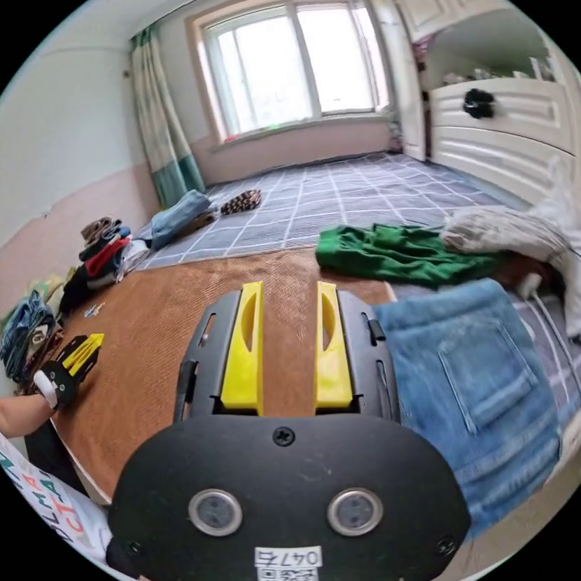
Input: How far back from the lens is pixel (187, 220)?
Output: About 0.973 m.
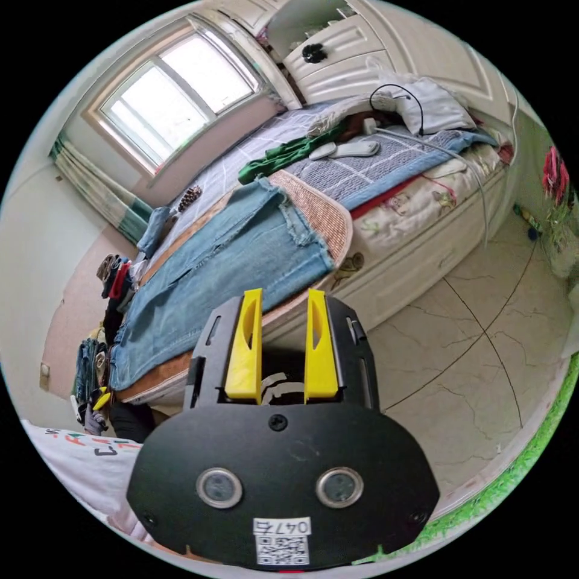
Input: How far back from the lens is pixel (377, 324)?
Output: About 0.729 m.
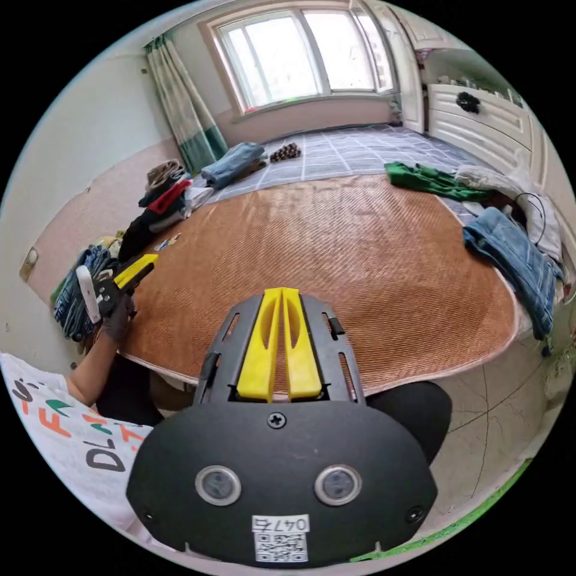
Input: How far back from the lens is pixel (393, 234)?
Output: About 0.375 m.
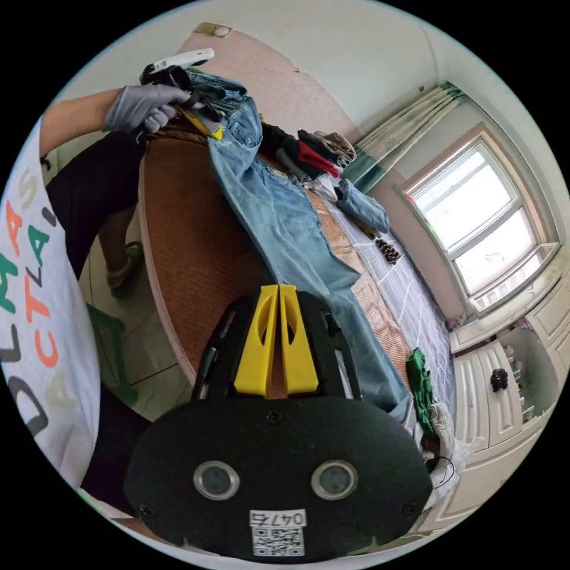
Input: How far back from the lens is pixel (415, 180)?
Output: About 1.563 m.
